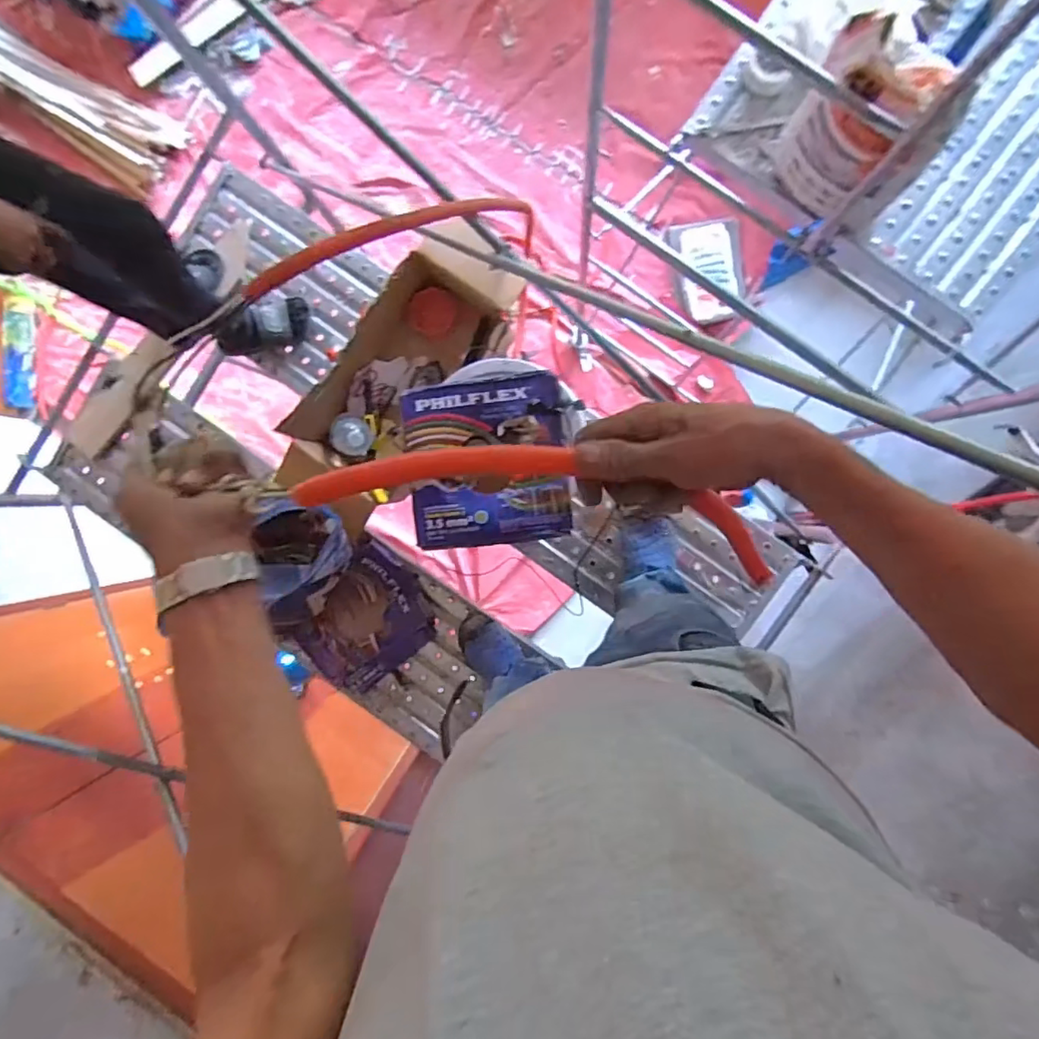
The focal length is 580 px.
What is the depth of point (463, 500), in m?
0.984
